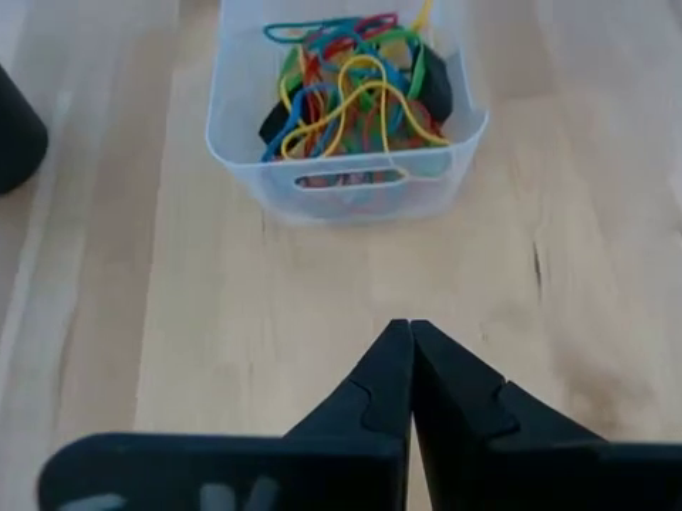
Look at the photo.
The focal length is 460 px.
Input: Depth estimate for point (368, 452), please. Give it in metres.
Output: 0.034
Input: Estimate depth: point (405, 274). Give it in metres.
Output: 0.274
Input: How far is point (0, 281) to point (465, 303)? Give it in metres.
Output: 0.301
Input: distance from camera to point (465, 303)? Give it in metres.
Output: 0.262
